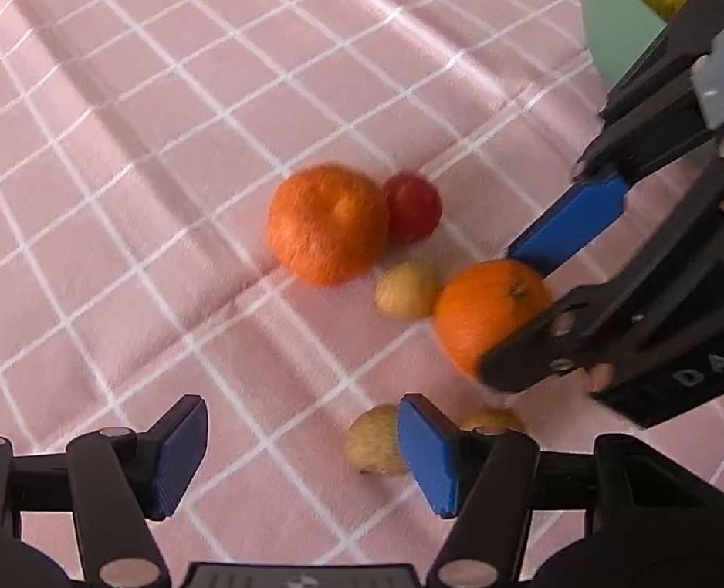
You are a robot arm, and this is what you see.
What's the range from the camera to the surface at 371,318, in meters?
Approximately 0.223 meters.
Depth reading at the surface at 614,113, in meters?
Looks like 0.165 meters.
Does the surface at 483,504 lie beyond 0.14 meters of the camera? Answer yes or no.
No
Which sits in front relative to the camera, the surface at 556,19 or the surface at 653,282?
I'd say the surface at 653,282.
